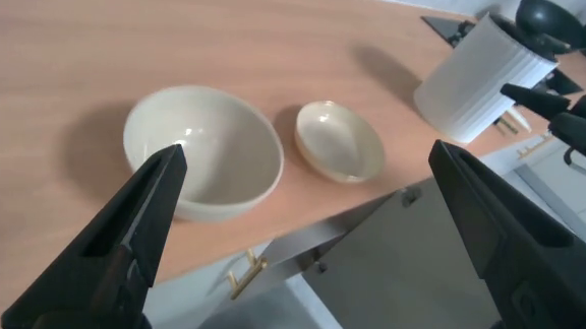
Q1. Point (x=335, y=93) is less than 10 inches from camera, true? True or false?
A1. False.

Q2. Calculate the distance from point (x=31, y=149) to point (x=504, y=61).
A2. 25.2 inches.

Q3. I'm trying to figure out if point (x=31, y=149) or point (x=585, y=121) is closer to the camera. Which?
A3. Point (x=31, y=149).

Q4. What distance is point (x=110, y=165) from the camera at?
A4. 11.3 inches.

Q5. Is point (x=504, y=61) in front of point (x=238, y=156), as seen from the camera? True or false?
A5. False.

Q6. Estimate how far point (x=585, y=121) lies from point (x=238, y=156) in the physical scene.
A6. 13.4 inches.

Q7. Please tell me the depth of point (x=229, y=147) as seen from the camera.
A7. 13.6 inches.

